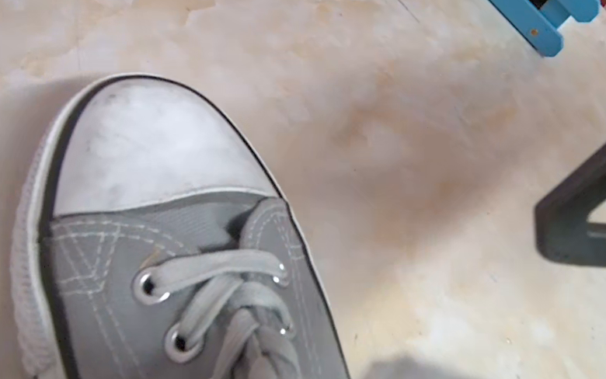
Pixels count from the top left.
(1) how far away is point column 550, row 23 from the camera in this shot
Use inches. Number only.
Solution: 16.2
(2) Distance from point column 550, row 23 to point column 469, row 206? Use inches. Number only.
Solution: 8.7
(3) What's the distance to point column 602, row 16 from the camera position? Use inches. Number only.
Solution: 21.8
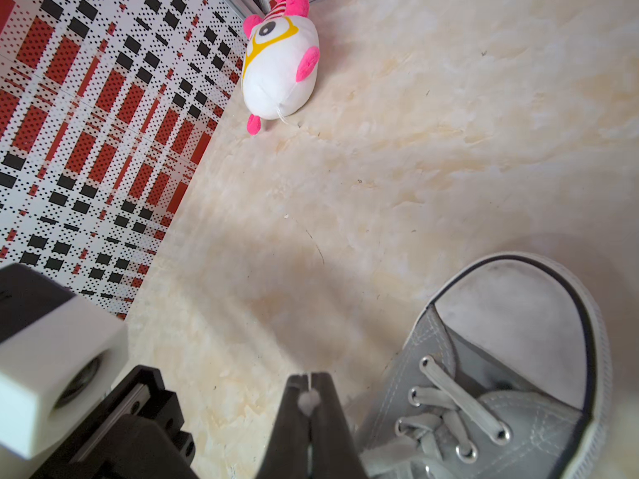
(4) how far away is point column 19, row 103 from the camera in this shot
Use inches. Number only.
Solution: 16.0
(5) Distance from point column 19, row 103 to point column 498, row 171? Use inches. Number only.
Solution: 25.4
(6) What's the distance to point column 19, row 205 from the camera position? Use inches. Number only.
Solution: 17.2
